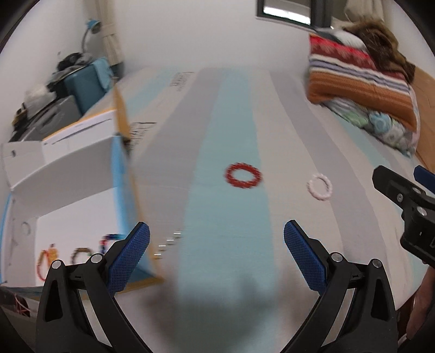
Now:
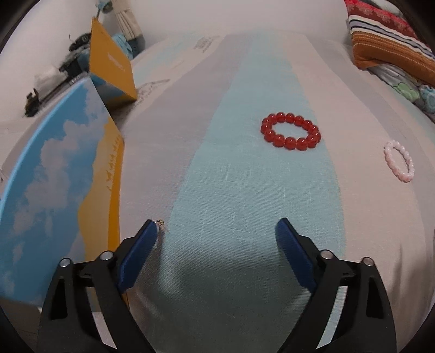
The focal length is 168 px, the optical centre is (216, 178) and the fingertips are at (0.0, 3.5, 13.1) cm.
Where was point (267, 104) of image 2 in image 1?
[230, 155]
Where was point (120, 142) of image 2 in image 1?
[134, 182]
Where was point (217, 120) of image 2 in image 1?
[198, 168]
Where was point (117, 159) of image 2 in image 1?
[136, 194]
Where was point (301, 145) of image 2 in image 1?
[249, 185]
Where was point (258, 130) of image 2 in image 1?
[223, 175]
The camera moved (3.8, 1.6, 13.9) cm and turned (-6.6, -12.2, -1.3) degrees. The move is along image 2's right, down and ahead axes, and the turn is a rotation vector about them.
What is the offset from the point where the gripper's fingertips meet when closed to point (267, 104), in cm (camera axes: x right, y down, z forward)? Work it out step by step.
Same point in image 1: (230, 155)
Lens distortion: too large to triangulate
Depth by eye ≈ 22.9 cm
Right of the camera ≈ 7.8 cm
Down from the camera ≈ -11.3 cm
From the fingertips = (right, down, depth) - fingertips = (7.8, -11.3, 22.9) - (0.0, 3.5, 13.1) = (7.8, -14.8, 9.8) cm
If I closed now, would that point be between the fingertips? no
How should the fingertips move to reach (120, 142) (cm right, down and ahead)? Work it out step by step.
Same point in image 1: (134, 182)
Lens distortion: too large to triangulate
Depth by eye ≈ 20.8 cm
Right of the camera ≈ -13.7 cm
Down from the camera ≈ -5.2 cm
From the fingertips = (right, down, depth) - fingertips = (-13.7, -5.2, 20.8) - (0.0, 3.5, 13.1) = (-13.7, -8.7, 7.7) cm
If I closed now, would that point be between the fingertips? no
